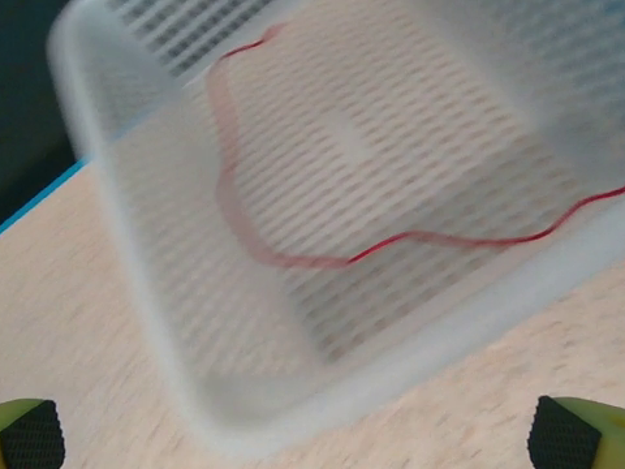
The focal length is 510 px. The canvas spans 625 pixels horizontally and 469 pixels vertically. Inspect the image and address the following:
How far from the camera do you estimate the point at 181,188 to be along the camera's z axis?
329mm

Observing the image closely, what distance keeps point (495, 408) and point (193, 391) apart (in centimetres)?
15.6

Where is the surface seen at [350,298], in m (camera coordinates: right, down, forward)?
(0.023, 0.039, 0.311)

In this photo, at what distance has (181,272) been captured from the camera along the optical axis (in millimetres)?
270

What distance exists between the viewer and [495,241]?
29.1cm

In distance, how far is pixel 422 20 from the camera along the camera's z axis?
360 mm

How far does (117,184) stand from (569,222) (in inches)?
9.78

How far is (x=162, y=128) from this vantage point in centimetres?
36.6

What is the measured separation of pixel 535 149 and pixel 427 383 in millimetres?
148

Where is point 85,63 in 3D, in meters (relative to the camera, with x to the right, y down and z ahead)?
(-0.158, -0.119, 0.346)

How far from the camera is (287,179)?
35.7 cm

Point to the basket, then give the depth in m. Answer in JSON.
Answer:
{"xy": [389, 373], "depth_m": 0.191}

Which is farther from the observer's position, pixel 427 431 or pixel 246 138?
pixel 246 138

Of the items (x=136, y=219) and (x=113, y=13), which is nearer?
(x=136, y=219)

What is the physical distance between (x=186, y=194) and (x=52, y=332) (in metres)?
0.185

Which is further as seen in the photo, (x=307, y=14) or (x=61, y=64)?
(x=307, y=14)

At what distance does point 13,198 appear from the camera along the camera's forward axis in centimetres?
48.5

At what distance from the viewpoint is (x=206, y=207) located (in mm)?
335
